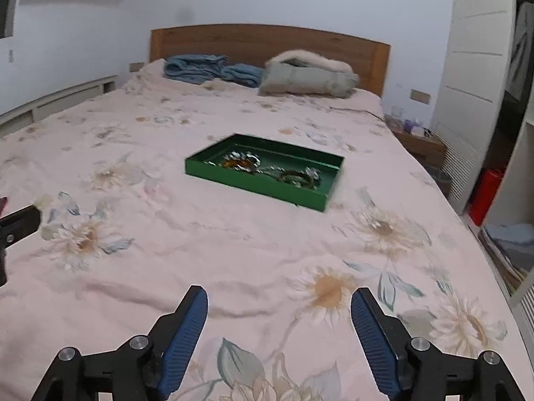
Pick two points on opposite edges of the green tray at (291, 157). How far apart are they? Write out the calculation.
Real size: about 30.6 cm
Edge pixels: (204, 148), (333, 184)
Apparent size = sqrt((333 - 204)^2 + (184 - 148)^2) = 134 px
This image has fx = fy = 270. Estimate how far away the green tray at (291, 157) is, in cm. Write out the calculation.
Depth = focal length * real size / apparent size = 270 * 30.6 / 134 = 61.7 cm
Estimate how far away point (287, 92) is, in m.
1.38
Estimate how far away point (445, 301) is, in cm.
29.2
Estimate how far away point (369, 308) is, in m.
0.09
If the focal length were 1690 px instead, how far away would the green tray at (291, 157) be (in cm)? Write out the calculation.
Depth = focal length * real size / apparent size = 1690 * 30.6 / 134 = 385.9 cm
